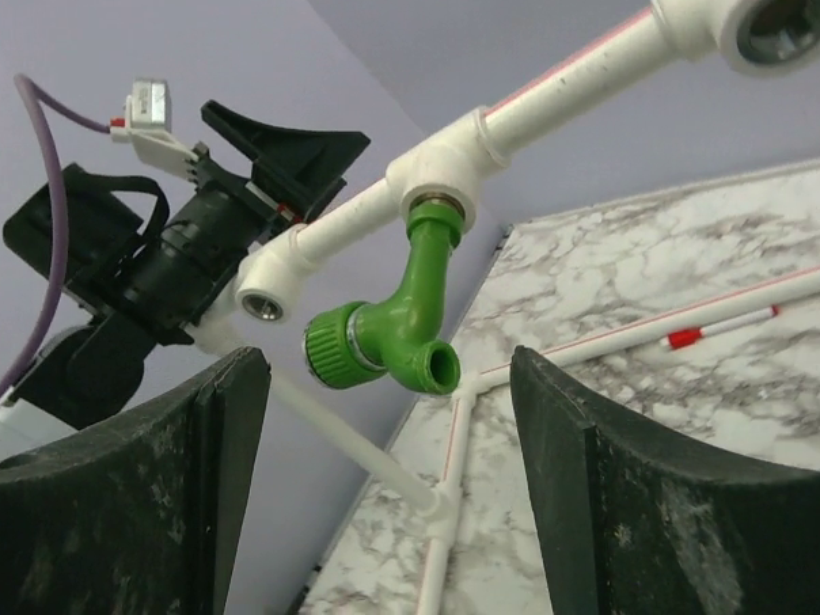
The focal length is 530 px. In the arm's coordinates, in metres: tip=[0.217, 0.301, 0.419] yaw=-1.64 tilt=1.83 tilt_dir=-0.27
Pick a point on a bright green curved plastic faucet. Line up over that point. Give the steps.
Bright green curved plastic faucet: pixel (424, 291)
Where the gripper would land: below the image
Gap right in the image ≈ -0.002 m
Gap up in the image ≈ 0.072 m
Image right, in the arm's axes = (cos(yaw), sin(yaw)) = (cos(-1.64), sin(-1.64)) = (-0.069, -0.998)
Image up, in the arm's axes = (-sin(yaw), cos(yaw)) = (0.998, -0.069)
Move = gap right · image right + gap up · image up = -0.002 · (-0.069, -0.998) + 0.072 · (0.998, -0.069) = (0.072, -0.003) m
Target = tip + move = (0.217, 0.301) + (0.072, -0.003) = (0.289, 0.298) m
Length of the move = √(0.072² + (-0.003)²) = 0.072 m
Already lined up (within 0.02 m)? 0.072 ≥ 0.02, so no
